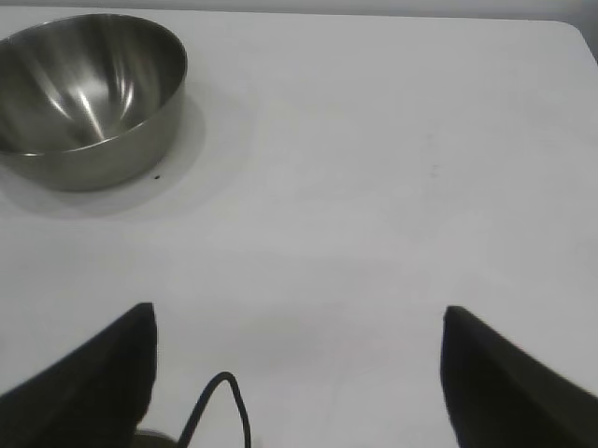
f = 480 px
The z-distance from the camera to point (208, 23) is 59cm.
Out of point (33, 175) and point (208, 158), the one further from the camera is point (208, 158).
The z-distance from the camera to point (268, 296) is 35cm.
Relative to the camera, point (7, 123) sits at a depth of 42cm.
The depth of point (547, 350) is 32cm.
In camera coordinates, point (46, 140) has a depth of 44cm.
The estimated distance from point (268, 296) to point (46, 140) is 26cm.
